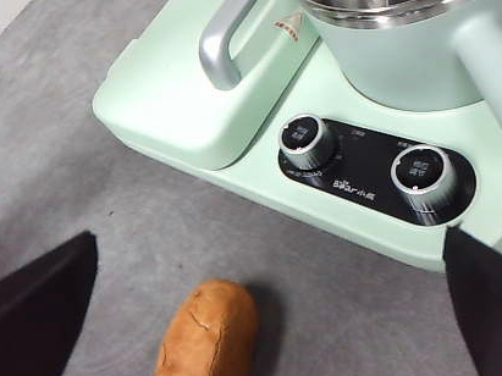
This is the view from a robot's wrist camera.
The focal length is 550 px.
(1) Reading the picture like a line of English text, which of the potato or the knob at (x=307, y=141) would you reach last?
[a] the knob
[b] the potato
Solution: [a]
(2) After rotating the image 360 degrees, does the potato appear to the left of the knob?
[a] no
[b] yes
Solution: [b]
